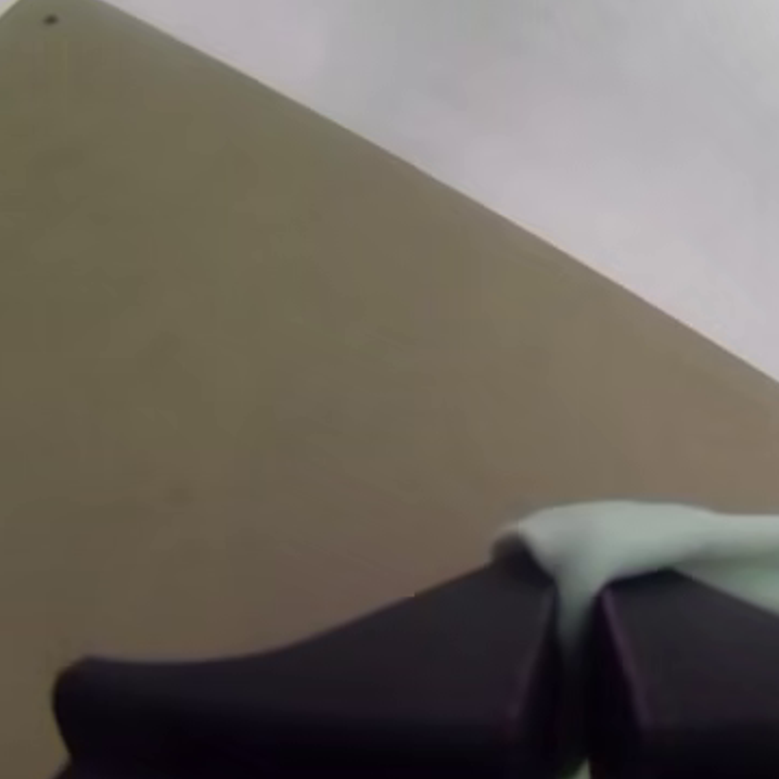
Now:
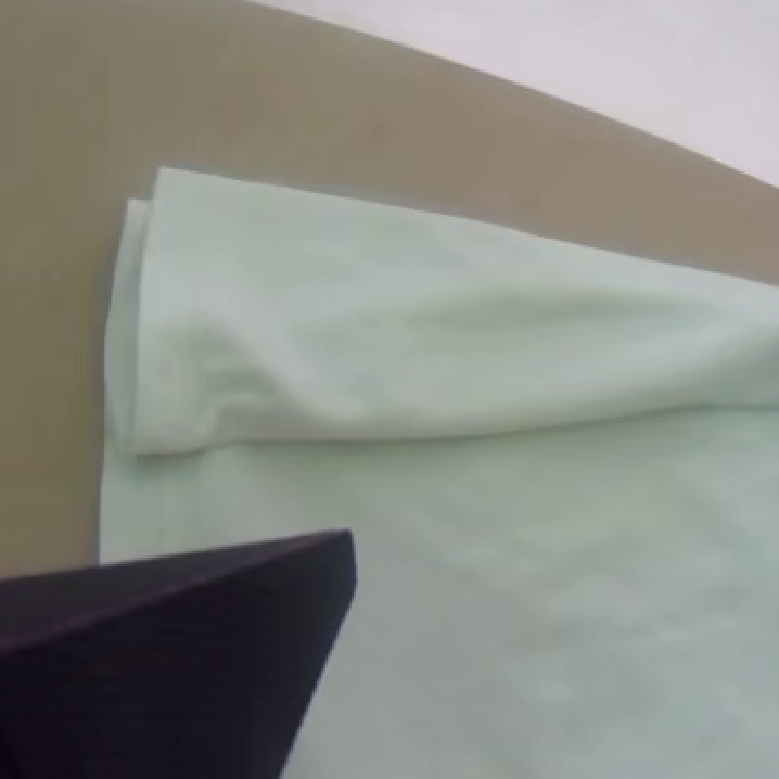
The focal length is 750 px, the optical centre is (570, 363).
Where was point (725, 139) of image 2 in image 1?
out of view
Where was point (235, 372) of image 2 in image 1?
hidden
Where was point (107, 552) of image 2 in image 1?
out of view
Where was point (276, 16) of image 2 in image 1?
[446, 193]
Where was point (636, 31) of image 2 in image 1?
[769, 260]
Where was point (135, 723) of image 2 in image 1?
on the gripper
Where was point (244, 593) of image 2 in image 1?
on the gripper
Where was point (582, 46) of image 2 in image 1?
[713, 265]
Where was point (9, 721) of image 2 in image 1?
on the gripper
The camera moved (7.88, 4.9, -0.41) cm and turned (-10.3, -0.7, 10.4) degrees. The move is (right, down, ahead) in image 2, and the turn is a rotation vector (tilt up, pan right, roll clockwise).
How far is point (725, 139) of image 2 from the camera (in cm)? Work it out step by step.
In image 1: out of view, so can't triangulate
Depth by eye ≈ 61.2 cm
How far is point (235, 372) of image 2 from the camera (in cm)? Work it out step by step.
In image 1: hidden, so can't triangulate
Depth by eye ≈ 24.4 cm
